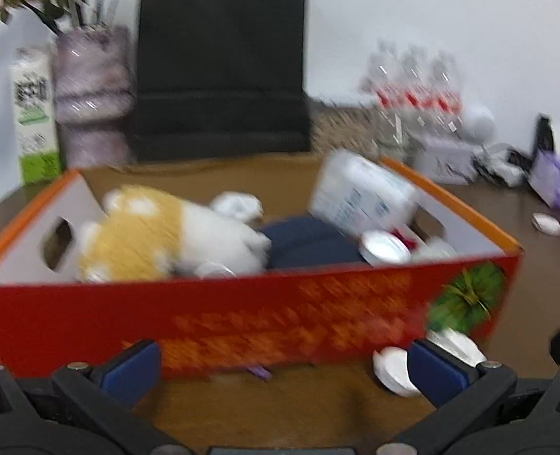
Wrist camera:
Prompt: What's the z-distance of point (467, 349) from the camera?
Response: 0.201 meters

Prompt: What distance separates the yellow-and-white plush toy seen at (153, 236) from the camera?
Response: 0.230 meters

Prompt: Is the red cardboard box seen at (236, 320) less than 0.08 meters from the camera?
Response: no

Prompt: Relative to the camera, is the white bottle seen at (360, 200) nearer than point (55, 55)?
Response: yes

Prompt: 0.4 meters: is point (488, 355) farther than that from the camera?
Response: no

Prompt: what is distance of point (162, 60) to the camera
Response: 0.512 meters

